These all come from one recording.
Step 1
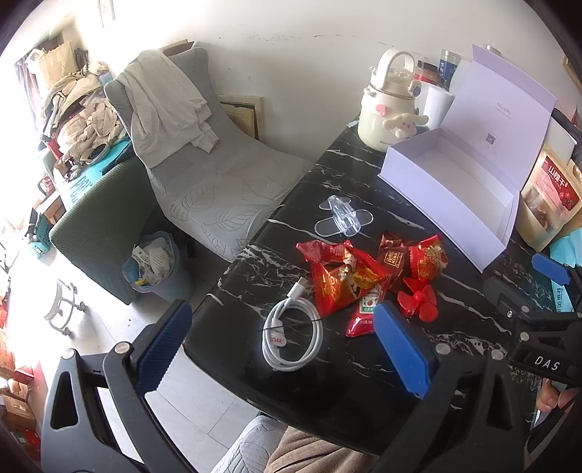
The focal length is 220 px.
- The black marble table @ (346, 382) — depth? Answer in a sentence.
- The black marble table @ (346, 382) appears at a camera distance of 0.165 m.
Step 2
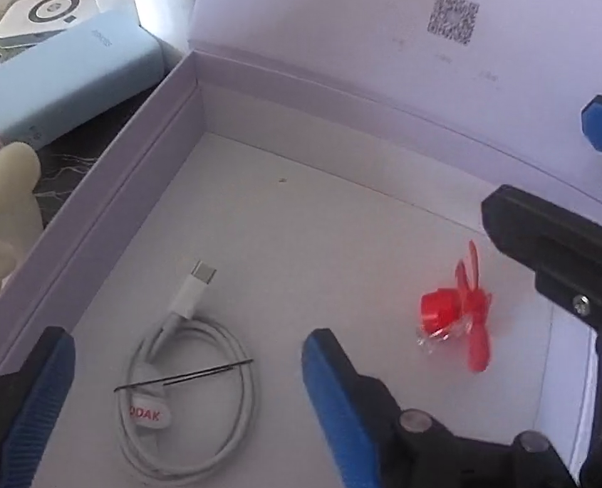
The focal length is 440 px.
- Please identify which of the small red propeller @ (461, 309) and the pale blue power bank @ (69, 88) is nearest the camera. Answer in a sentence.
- Checking the small red propeller @ (461, 309) against the pale blue power bank @ (69, 88), the one with less depth is the small red propeller.
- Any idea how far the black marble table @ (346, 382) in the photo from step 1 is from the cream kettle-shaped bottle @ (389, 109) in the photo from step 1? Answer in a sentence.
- Going straight from the black marble table @ (346, 382) in the photo from step 1 to the cream kettle-shaped bottle @ (389, 109) in the photo from step 1 covers 0.373 m.
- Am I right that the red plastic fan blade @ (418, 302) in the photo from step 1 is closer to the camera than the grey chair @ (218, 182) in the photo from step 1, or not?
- Yes.
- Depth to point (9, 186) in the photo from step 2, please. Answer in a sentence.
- The depth of point (9, 186) in the photo from step 2 is 0.103 m.
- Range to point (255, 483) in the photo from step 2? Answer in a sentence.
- The camera sees point (255, 483) in the photo from step 2 at a depth of 0.152 m.
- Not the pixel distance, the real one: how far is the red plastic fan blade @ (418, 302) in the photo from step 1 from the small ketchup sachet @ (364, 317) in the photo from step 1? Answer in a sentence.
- A straight line from the red plastic fan blade @ (418, 302) in the photo from step 1 to the small ketchup sachet @ (364, 317) in the photo from step 1 would be 0.056 m long.
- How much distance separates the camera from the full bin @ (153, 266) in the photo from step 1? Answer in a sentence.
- The range from the camera to the full bin @ (153, 266) in the photo from step 1 is 0.744 m.
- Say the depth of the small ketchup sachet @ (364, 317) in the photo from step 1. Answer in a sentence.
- By my estimate, the small ketchup sachet @ (364, 317) in the photo from step 1 is 0.189 m from the camera.
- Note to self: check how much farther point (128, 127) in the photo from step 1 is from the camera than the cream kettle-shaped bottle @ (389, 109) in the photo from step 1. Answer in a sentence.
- Point (128, 127) in the photo from step 1 is more remote from the camera than the cream kettle-shaped bottle @ (389, 109) in the photo from step 1 by 0.238 m.
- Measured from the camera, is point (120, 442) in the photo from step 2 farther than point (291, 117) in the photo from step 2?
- No.
